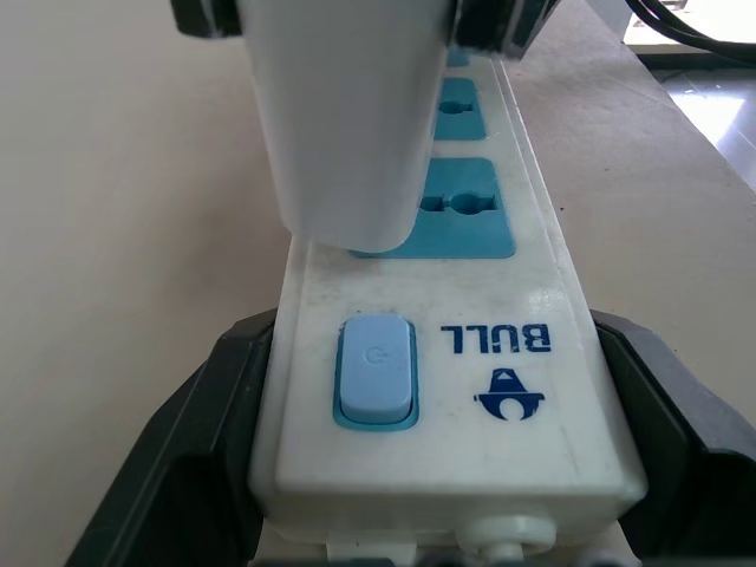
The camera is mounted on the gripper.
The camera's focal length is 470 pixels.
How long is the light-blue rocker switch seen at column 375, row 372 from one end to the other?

1.9 cm

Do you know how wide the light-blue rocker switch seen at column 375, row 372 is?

1.3 cm

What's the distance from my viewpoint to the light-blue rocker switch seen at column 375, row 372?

7.1 cm

